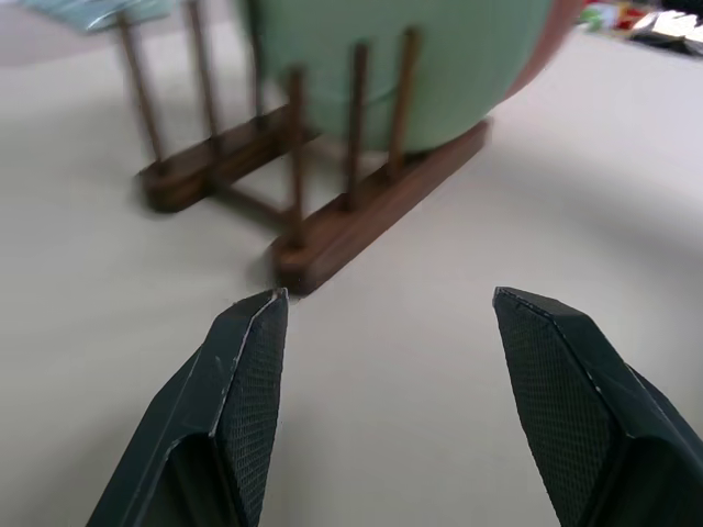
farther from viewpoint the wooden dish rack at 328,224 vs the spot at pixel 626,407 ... the wooden dish rack at 328,224
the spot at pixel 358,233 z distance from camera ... 21.8 centimetres
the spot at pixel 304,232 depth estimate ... 19.4 centimetres
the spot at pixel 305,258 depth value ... 19.3 centimetres
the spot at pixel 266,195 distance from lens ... 25.5 centimetres
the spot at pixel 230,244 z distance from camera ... 22.1 centimetres
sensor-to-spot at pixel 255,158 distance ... 27.0 centimetres
